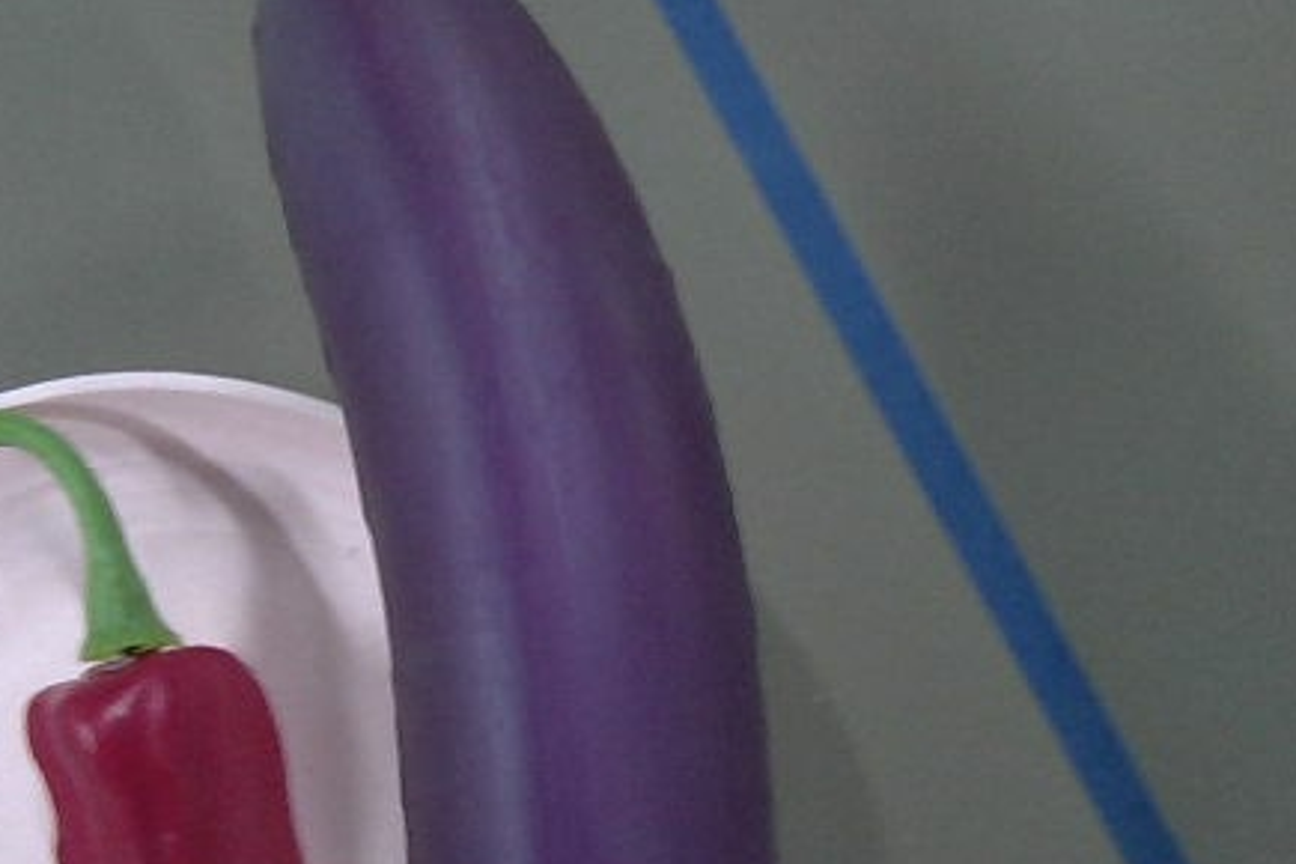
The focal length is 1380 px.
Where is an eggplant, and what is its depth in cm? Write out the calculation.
Position in the image: (481, 263)
Endpoints: (390, 615), (743, 559)
Size in pixels = √((743 - 390)² + (615 - 559)²) = 357 px
True size ≈ 2.6 cm
Depth = focal length · true size / size in pixels = 1380 · 2.6 / 357 = 10.1 cm
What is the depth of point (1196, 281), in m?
0.251
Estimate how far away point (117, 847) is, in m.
0.236
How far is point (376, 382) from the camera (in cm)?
9.9
